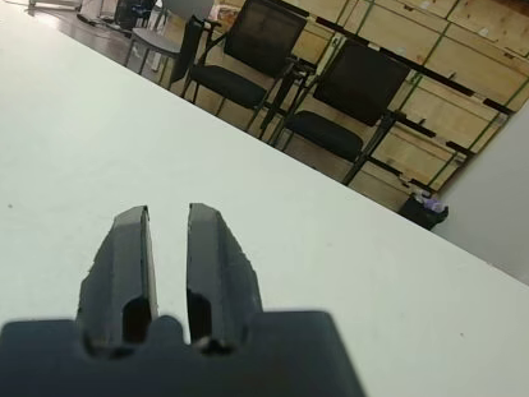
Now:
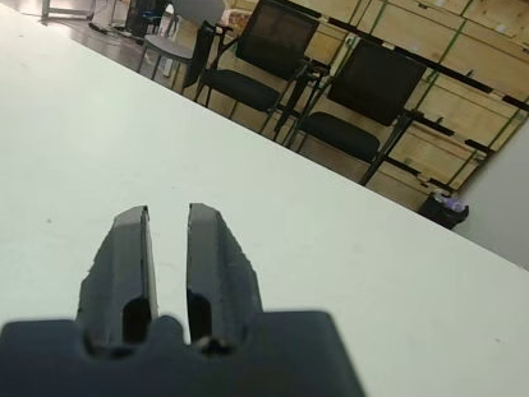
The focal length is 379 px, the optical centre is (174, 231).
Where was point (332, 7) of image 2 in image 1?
[320, 6]
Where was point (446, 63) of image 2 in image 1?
[430, 65]
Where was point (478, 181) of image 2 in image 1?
[458, 183]
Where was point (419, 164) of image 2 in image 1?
[401, 164]
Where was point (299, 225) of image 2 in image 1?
[279, 219]
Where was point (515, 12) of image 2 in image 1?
[498, 16]
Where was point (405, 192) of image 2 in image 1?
[387, 192]
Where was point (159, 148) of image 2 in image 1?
[141, 140]
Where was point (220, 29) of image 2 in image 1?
[208, 25]
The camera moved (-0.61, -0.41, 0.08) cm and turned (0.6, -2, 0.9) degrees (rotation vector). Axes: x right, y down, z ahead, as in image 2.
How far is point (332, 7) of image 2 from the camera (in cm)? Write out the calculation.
Same point in image 1: (320, 6)
Lens distortion: small
With the camera's turn undone = (320, 6) rotated by (-0.6, 2, -0.9) degrees = (331, 6)
Parallax in x = 331 - 332 = -1 px, too small to triangulate
Estimated depth ≈ 249.5 cm
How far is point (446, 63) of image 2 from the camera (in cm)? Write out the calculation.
Same point in image 1: (430, 65)
Lens distortion: small
With the camera's turn undone = (430, 65) rotated by (-0.6, 2, -0.9) degrees = (446, 62)
Parallax in y = 62 - 63 = -1 px, too small to triangulate
Estimated depth ≈ 212.3 cm
